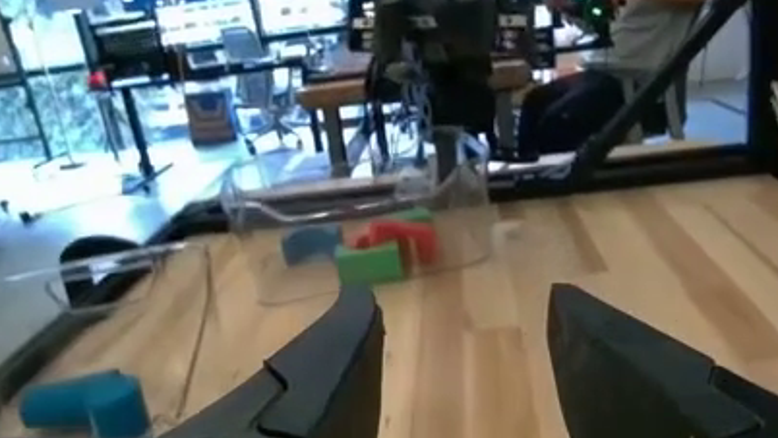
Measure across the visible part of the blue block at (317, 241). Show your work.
Actual size ~ 6.3 cm
Opposite edges: (284, 249), (341, 237)
Size in pixels = sqrt((341 - 284)**2 + (249 - 237)**2) = 58 px
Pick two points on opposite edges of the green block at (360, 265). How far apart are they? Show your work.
Actual size ~ 6.0 cm
Opposite edges: (338, 267), (401, 262)
Size in pixels = sqrt((401 - 338)**2 + (267 - 262)**2) = 63 px
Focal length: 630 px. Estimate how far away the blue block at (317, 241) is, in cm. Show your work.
Depth = focal length * actual size / size in pixels = 630 * 6.3 / 58 = 68.4 cm
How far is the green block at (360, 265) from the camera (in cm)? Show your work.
Depth = focal length * actual size / size in pixels = 630 * 6.0 / 63 = 60.0 cm
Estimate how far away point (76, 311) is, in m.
0.605
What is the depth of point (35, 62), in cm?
427.4
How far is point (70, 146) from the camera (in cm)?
445.3
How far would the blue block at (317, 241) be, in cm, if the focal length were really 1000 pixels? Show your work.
Depth = focal length * actual size / size in pixels = 1000 * 6.3 / 58 = 108.6 cm
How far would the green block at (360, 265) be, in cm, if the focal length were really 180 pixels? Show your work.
Depth = focal length * actual size / size in pixels = 180 * 6.0 / 63 = 17.1 cm
